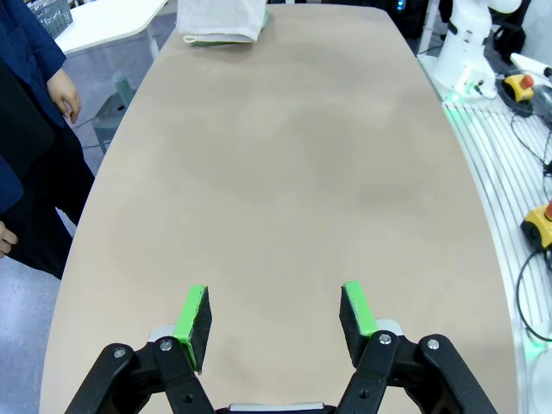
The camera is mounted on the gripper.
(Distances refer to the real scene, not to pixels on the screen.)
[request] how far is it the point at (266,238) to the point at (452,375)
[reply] The estimated distance from the point at (452,375) to the point at (266,238) is 31.2 centimetres.
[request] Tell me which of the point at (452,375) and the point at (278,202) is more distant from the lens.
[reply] Comparing the point at (278,202) and the point at (452,375), the more distant object is the point at (278,202).
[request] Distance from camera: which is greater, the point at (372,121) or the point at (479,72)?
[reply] Of the point at (372,121) and the point at (479,72), the one with the larger depth is the point at (479,72).
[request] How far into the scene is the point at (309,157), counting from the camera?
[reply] The camera is separated from the point at (309,157) by 44.7 centimetres.
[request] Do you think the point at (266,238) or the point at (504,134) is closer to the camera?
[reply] Of the point at (504,134) and the point at (266,238), the one nearer the lens is the point at (266,238).
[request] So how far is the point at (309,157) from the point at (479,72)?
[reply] distance from the point at (309,157) to the point at (479,72) is roughly 63.4 centimetres
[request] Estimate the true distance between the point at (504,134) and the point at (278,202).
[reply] The Euclidean distance from the point at (504,134) to the point at (278,202) measures 69.3 centimetres.
